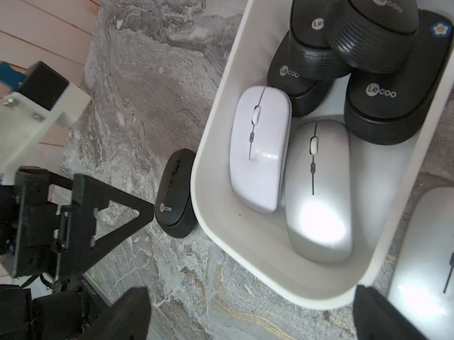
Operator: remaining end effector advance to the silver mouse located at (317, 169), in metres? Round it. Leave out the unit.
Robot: 0.13
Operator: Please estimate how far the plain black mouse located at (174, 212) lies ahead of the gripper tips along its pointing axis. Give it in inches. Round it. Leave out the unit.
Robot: 7
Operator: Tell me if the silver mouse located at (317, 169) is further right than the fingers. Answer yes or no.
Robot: Yes.
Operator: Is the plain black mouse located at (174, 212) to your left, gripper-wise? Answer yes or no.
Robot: Yes.
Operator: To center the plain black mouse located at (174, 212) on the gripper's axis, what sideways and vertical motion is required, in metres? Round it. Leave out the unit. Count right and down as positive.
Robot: [-0.09, 0.11]
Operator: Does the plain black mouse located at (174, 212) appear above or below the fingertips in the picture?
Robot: Above.
